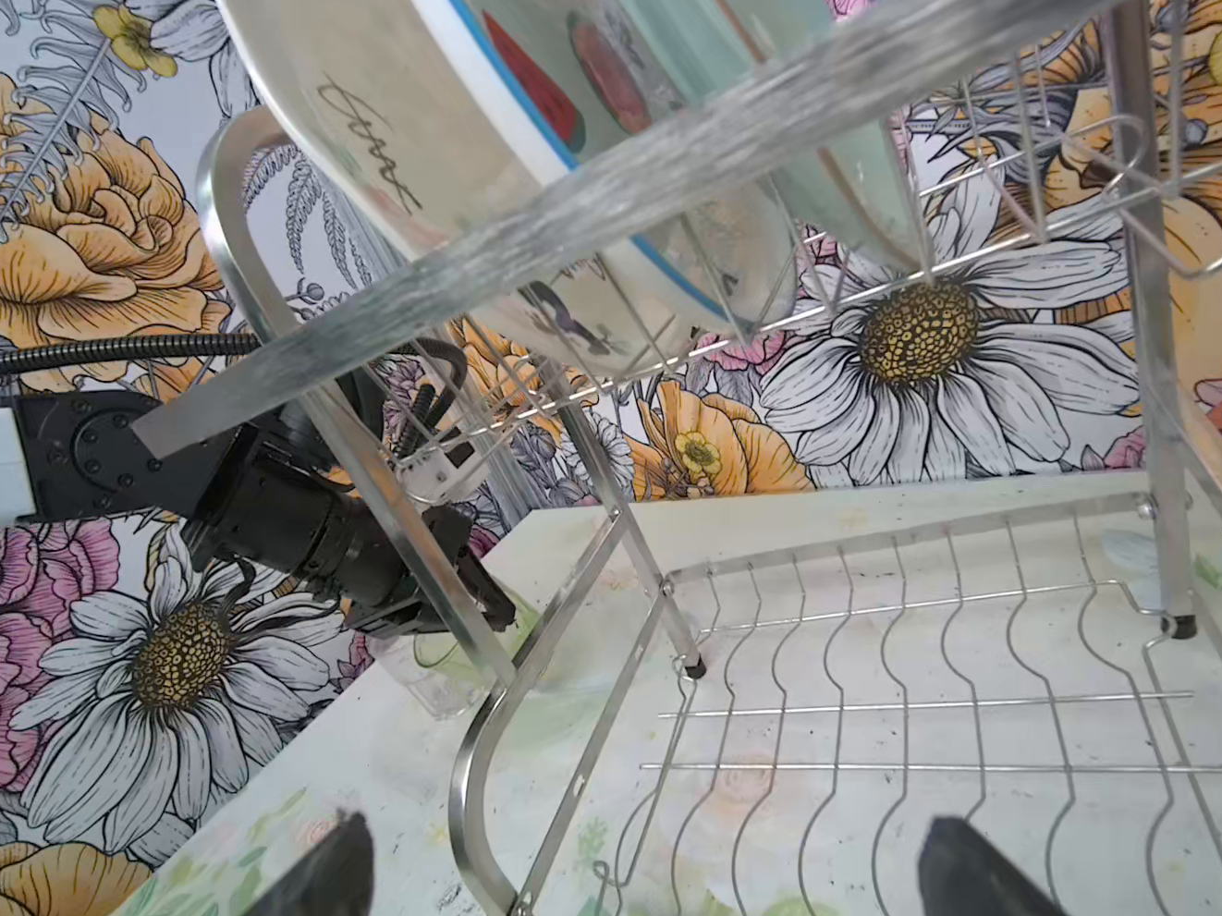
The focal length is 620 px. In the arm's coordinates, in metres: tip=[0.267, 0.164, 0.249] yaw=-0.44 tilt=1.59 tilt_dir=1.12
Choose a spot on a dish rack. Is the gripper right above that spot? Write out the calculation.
Dish rack: pixel (909, 676)
Where the gripper would land: below the image
Offset right in the image ≈ 0.091 m
Offset up in the image ≈ 0.258 m
Image right, in the arm's axes = (cos(yaw), sin(yaw)) = (cos(-0.44), sin(-0.44)) = (0.905, -0.426)
Image up, in the arm's axes = (-sin(yaw), cos(yaw)) = (0.426, 0.905)
Move = offset right × image right + offset up × image up = 0.091 × (0.905, -0.426) + 0.258 × (0.426, 0.905) = (0.192, 0.195) m
Goal = tip + move = (0.267, 0.164) + (0.192, 0.195) = (0.459, 0.359) m
Length of the move = √(0.192² + 0.195²) = 0.274 m
Lined up (within 0.02 m)? 0.274 ≥ 0.02, so no
